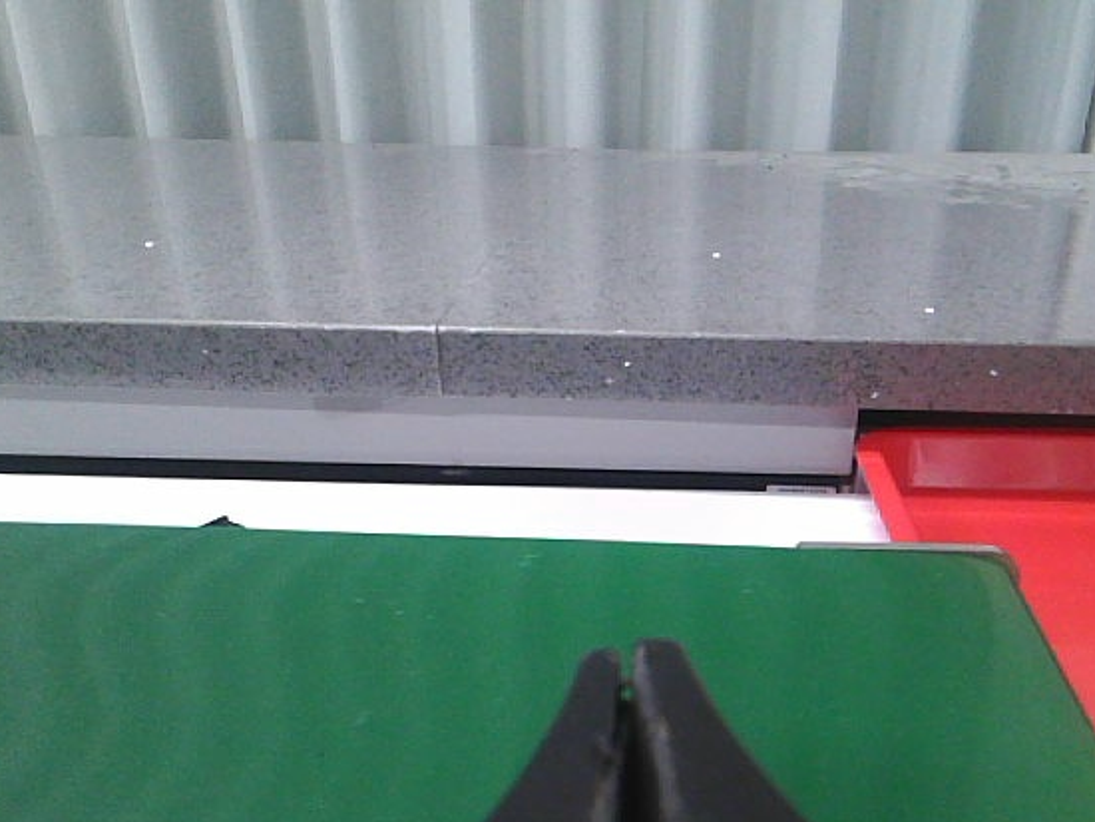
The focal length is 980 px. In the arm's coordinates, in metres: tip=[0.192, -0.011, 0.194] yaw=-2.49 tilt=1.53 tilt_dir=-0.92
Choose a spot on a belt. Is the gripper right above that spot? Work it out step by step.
Belt: at (490, 679)
Spot straight below the gripper: below the picture
Gap right in the picture ~ -0.041 m
Gap up in the picture ~ 0.148 m
Picture right, in the arm's axes = (cos(yaw), sin(yaw)) = (cos(-2.49), sin(-2.49)) = (-0.795, -0.606)
Picture up, in the arm's axes = (-sin(yaw), cos(yaw)) = (0.606, -0.795)
Move = gap right * picture right + gap up * picture up = -0.041 * (-0.795, -0.606) + 0.148 * (0.606, -0.795) = (0.122, -0.093) m
Goal = tip + move = (0.192, -0.011) + (0.122, -0.093) = (0.314, -0.104) m
Distance to move = sqrt(0.122**2 + (-0.093)**2) = 0.153 m
Lined up (within 0.02 m)? 0.153 >= 0.02, so no
